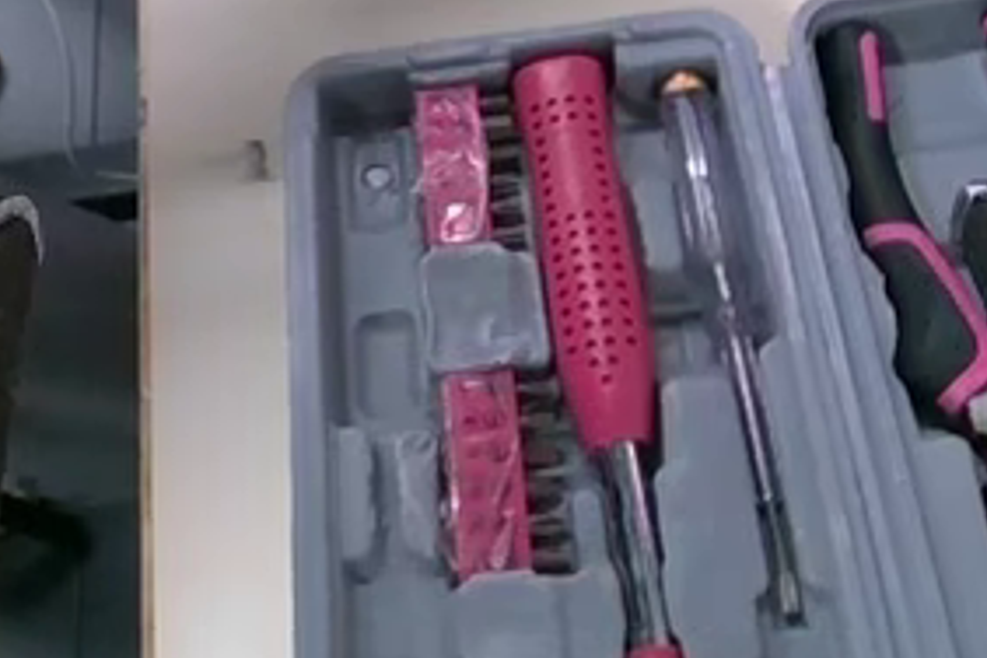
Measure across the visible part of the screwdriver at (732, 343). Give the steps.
Real span ≈ 13.1 cm
Edges: (678, 75), (790, 624)
Span in the image = √((790 − 678)² + (624 − 75)²) = 560 px
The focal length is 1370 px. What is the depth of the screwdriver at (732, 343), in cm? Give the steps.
Depth = focal length × real span / span in the image = 1370 × 13.1 / 560 = 32.0 cm
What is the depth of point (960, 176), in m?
0.32
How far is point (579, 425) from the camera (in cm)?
30.6
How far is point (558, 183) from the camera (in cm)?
33.4
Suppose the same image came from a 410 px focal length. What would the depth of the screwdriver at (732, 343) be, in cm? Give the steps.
Depth = focal length × real span / span in the image = 410 × 13.1 / 560 = 9.6 cm
